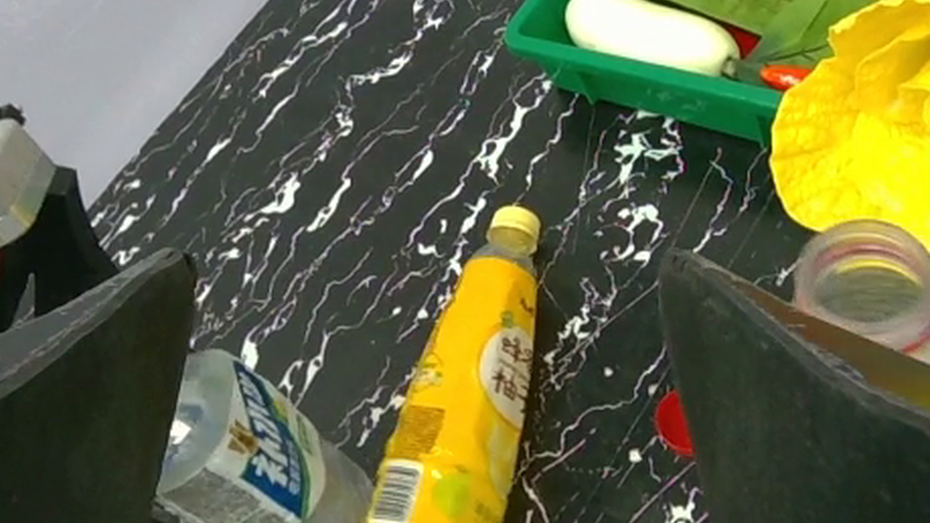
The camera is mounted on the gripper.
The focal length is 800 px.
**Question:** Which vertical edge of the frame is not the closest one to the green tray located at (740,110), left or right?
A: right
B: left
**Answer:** B

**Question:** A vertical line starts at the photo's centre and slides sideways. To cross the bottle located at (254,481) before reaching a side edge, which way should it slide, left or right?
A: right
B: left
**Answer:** B

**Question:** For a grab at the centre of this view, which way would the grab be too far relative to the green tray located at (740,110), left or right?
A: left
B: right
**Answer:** A

